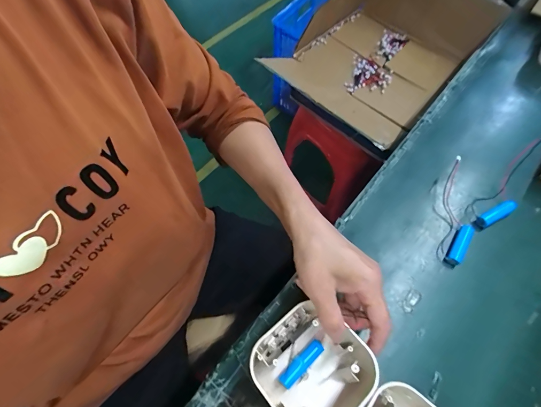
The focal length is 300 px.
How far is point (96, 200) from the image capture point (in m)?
0.22

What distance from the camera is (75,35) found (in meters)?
0.19

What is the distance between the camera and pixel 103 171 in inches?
8.33

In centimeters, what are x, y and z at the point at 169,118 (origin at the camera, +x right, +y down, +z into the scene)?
(-9.7, -8.2, 29.2)

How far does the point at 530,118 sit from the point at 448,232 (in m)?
0.24

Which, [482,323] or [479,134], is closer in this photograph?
[482,323]

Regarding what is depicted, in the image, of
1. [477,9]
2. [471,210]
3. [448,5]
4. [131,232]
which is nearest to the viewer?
[131,232]

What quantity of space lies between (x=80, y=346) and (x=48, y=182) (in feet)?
0.55

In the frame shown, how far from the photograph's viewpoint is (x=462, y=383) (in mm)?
288

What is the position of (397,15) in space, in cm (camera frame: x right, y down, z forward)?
(36.5, -53.7, 85.4)

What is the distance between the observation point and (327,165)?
88.1cm

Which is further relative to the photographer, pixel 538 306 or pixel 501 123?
pixel 501 123

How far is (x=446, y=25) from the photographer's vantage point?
705 mm

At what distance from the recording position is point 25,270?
0.19 m

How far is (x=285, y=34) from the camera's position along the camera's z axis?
1060 millimetres

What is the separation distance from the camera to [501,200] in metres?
0.37

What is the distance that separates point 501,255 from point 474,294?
0.207ft

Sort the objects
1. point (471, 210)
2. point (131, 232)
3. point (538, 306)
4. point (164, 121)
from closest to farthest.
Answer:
point (131, 232) < point (164, 121) < point (538, 306) < point (471, 210)

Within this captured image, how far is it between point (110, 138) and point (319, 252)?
0.18 metres

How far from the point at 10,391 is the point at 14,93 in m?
0.22

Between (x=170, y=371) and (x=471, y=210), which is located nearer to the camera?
(x=471, y=210)

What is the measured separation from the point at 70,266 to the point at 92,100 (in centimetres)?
11.7

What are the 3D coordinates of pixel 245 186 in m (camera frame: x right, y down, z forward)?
(-0.051, -0.036, 0.625)
